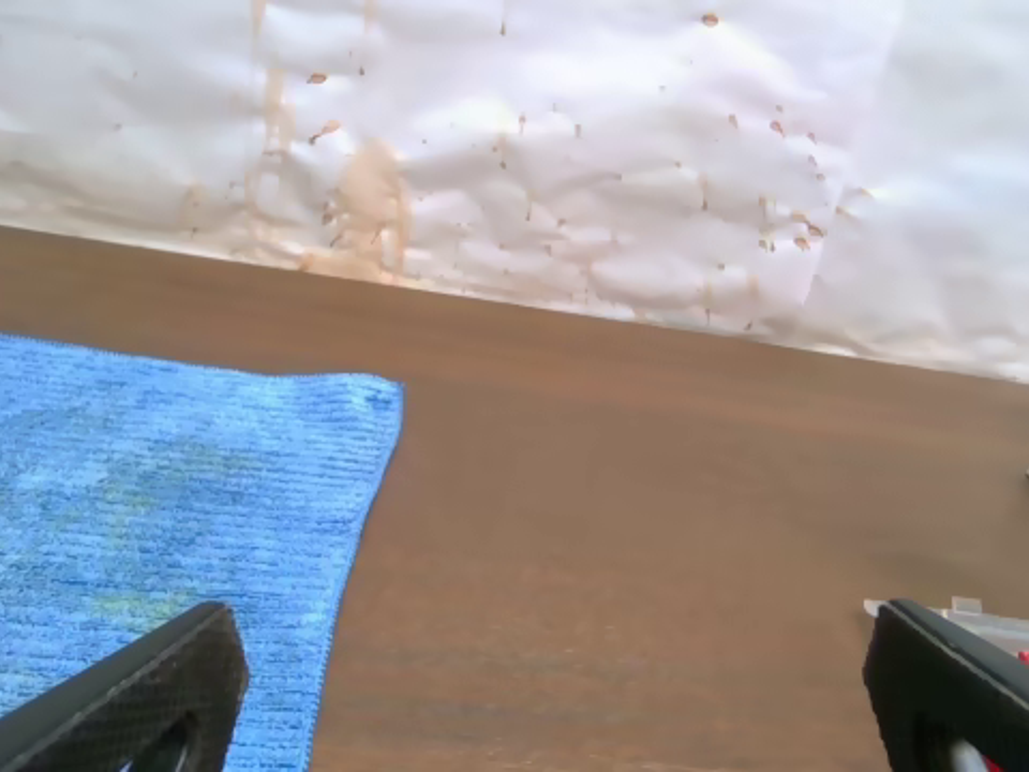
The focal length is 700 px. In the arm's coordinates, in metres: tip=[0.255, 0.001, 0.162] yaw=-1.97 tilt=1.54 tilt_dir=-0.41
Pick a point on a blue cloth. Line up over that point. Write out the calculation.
Blue cloth: pixel (108, 490)
Going straight down, the gripper lands: below the image
Error right in the image ≈ -0.199 m
Error up in the image ≈ 0.194 m
Image right, in the arm's axes = (cos(yaw), sin(yaw)) = (cos(-1.97), sin(-1.97)) = (-0.389, -0.921)
Image up, in the arm's axes = (-sin(yaw), cos(yaw)) = (0.921, -0.389)
Move = error right × image right + error up × image up = -0.199 × (-0.389, -0.921) + 0.194 × (0.921, -0.389) = (0.256, 0.108) m
Goal = tip + move = (0.255, 0.001) + (0.256, 0.108) = (0.511, 0.109) m
Distance to move = √(0.256² + 0.108²) = 0.278 m
Already lined up (within 0.02 m)? 0.278 ≥ 0.02, so no
